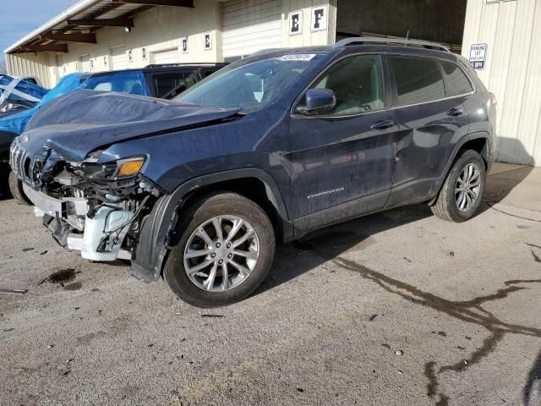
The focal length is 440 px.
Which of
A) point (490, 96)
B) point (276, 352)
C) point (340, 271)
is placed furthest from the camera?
point (490, 96)

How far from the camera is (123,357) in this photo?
266 centimetres

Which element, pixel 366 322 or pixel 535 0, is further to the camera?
pixel 535 0

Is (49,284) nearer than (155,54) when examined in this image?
Yes

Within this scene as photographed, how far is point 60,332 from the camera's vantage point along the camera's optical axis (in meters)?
2.93

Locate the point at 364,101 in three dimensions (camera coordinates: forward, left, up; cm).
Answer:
(387, -83, 89)

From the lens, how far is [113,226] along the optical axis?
113 inches

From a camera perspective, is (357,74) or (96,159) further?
(357,74)

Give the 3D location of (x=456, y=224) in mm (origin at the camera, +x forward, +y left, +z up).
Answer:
(5094, -2149, -249)

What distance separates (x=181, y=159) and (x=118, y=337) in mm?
1224

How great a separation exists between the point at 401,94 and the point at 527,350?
241 centimetres

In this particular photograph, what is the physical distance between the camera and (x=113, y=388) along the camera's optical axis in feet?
7.84

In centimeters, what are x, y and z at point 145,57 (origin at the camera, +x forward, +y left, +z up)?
(1712, 483, 562)

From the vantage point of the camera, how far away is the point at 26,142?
3.29 meters

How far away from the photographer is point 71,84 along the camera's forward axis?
7004mm

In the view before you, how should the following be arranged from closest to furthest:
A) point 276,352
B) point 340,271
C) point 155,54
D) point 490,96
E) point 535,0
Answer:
point 276,352 < point 340,271 < point 490,96 < point 535,0 < point 155,54

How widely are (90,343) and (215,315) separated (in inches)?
32.7

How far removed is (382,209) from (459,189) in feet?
4.43

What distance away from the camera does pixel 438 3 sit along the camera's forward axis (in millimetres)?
13906

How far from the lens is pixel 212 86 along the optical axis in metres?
4.21

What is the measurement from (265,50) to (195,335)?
2.91 metres

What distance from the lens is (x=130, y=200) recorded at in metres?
2.92

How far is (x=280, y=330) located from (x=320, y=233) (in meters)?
2.01
